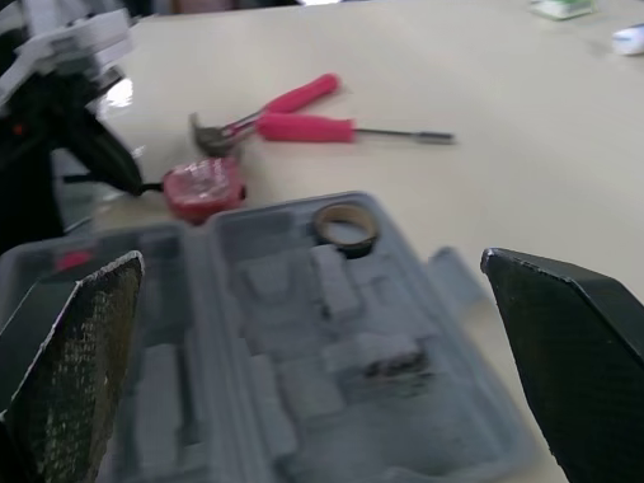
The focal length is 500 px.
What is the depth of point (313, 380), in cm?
24.8
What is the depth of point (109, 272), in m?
0.084
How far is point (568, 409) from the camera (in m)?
0.074
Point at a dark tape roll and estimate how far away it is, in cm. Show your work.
Location: (337, 214)
Edges: (317, 212), (374, 243)
Size in the image = √((374 - 317)² + (243 - 212)²) = 65 px
Real size ≈ 4.4 cm
Distance from the camera = focal length × real size / size in the image = 500 × 4.4 / 65 = 33.8 cm
